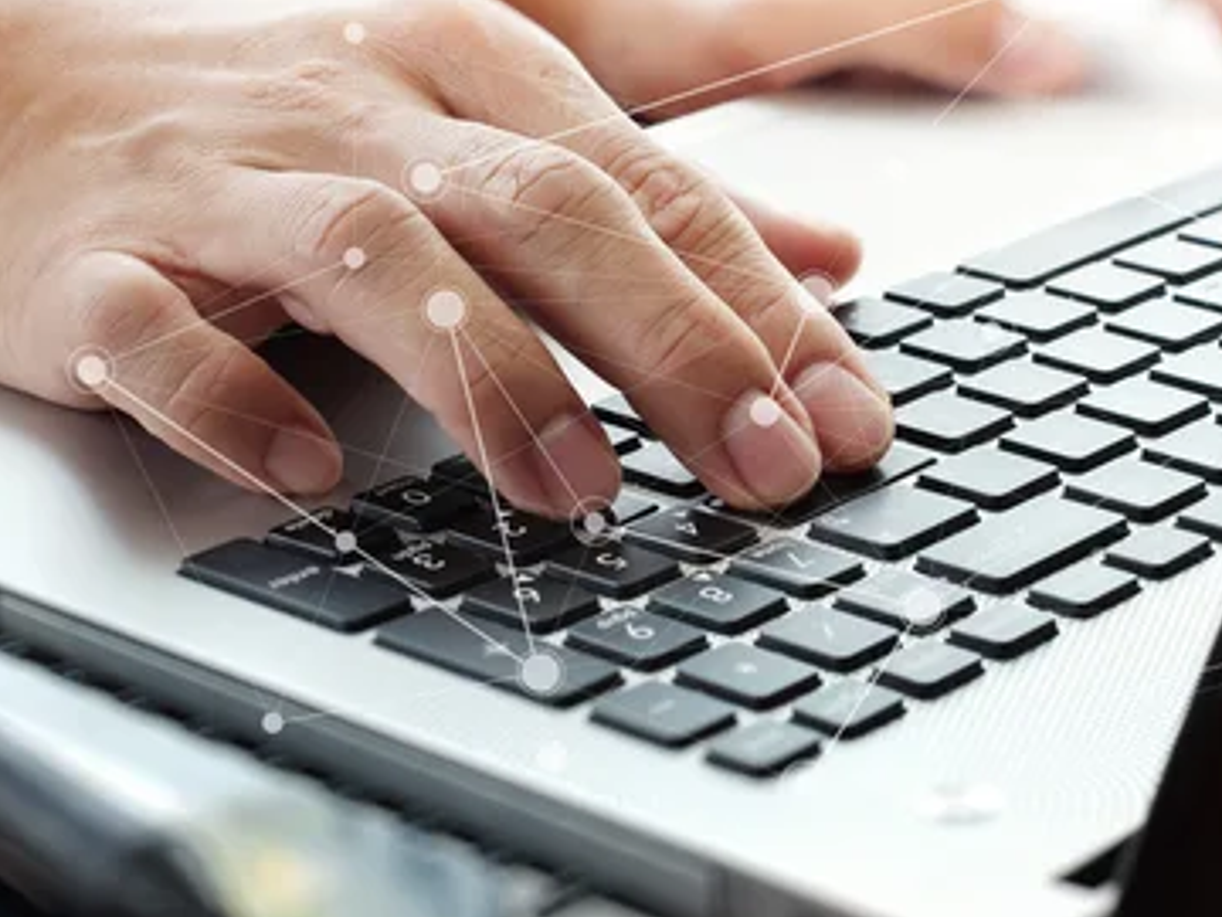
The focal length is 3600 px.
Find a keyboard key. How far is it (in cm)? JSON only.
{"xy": [497, 657], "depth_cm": 51.0}
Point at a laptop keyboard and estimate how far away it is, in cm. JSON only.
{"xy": [918, 548], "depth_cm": 54.8}
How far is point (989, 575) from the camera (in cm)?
53.4
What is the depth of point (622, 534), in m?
0.552
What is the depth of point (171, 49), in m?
0.668
